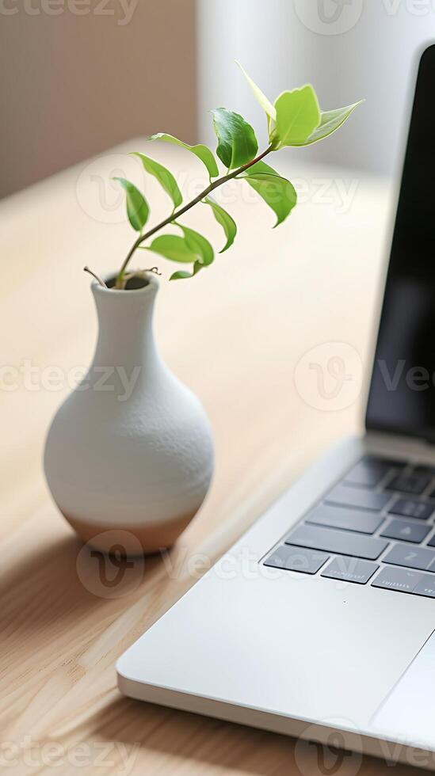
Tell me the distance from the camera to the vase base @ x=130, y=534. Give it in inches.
Approx. 22.4 in.

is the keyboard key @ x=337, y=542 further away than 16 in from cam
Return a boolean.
True

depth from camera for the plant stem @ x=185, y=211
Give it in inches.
Approx. 20.5 in.

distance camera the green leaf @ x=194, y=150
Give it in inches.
Approx. 20.6 in.

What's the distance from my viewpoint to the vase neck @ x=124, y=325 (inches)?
Approx. 22.0 in.

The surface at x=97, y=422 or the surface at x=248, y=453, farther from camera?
The surface at x=248, y=453.

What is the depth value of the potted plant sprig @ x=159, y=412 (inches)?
Approx. 22.3 in.

